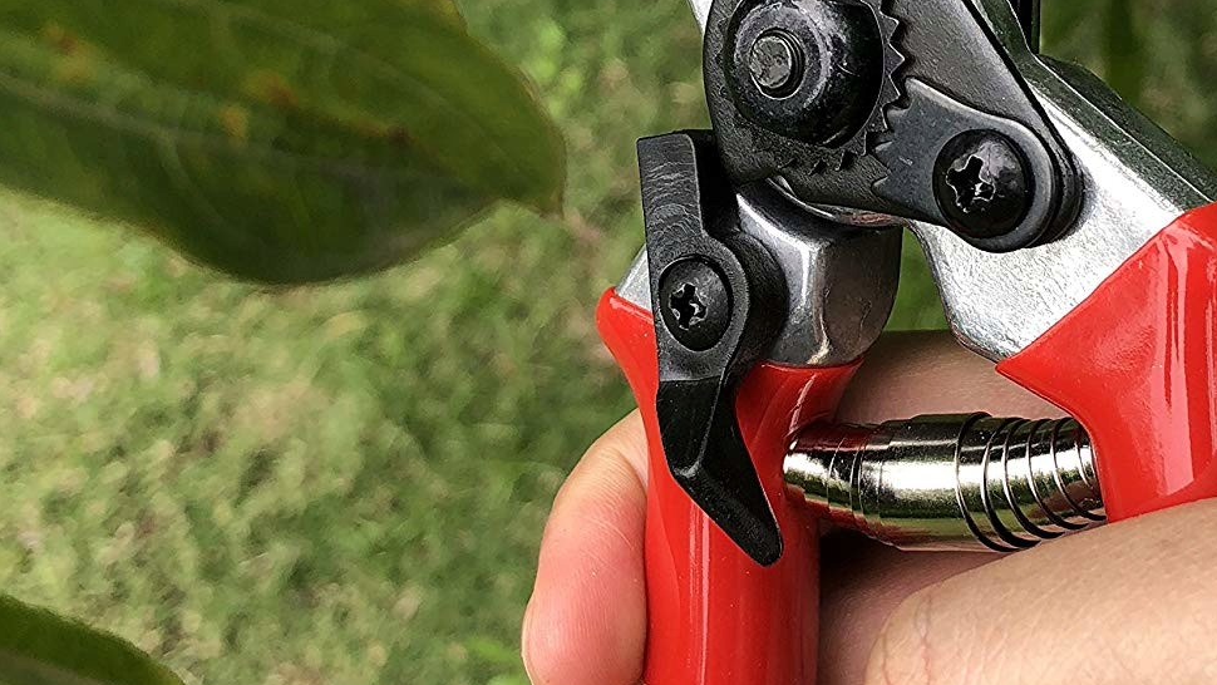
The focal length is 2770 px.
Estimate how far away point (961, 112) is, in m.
0.234
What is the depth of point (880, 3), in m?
0.235
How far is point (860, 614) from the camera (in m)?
0.293
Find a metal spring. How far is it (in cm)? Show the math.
Location: (950, 478)
Edge pixels: (784, 471), (1097, 486)
Size in the image = √((1097 - 784)² + (486 - 471)²) = 313 px
True size ≈ 2.8 cm
Distance = focal length × true size / size in the image = 2770 × 2.8 / 313 = 24.8 cm
